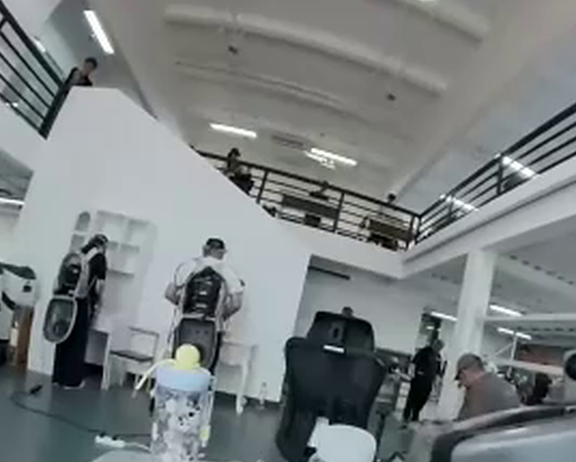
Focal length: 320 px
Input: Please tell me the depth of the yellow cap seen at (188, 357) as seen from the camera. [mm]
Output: Close to 476 millimetres.
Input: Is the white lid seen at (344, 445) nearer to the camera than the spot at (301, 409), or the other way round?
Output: The white lid seen at (344, 445) is nearer.
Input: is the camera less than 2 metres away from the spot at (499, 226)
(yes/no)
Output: no
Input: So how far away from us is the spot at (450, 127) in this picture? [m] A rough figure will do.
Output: Roughly 5.12 metres.
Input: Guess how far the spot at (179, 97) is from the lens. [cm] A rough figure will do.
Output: Somewhere near 755 centimetres.
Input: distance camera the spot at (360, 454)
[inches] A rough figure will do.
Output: Roughly 11 inches.
